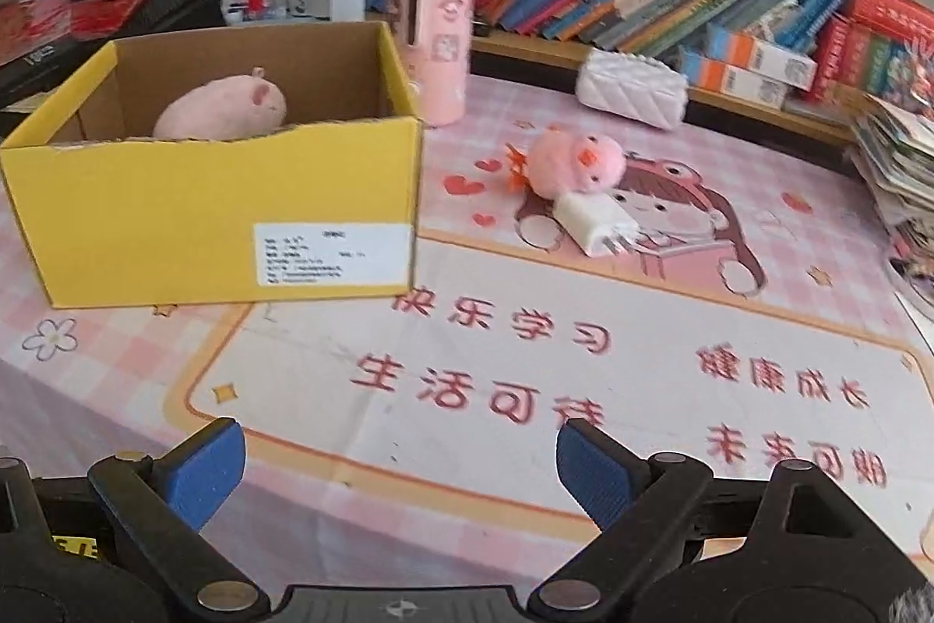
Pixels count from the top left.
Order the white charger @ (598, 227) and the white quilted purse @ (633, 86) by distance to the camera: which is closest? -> The white charger
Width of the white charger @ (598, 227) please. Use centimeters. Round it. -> Approx. 6cm
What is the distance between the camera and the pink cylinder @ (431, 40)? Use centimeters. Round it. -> Approx. 50cm
